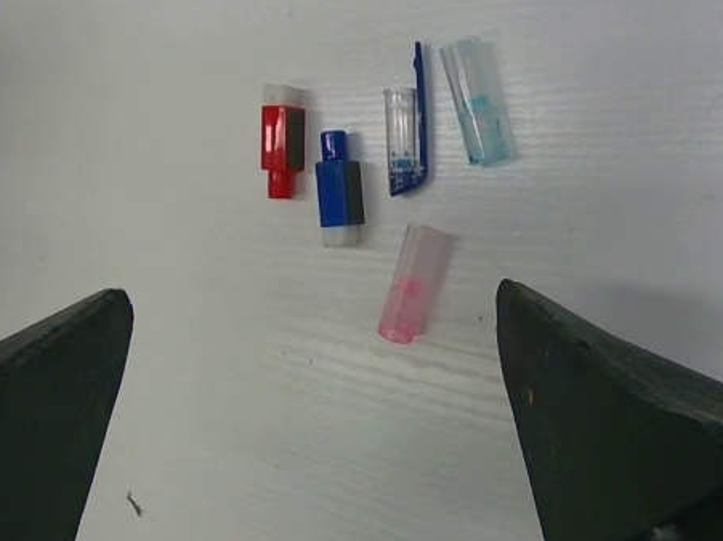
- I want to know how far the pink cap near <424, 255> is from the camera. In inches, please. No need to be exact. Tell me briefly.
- The pink cap near <424, 255> appears at a camera distance of 8 in.
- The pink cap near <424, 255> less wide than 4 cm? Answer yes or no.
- yes
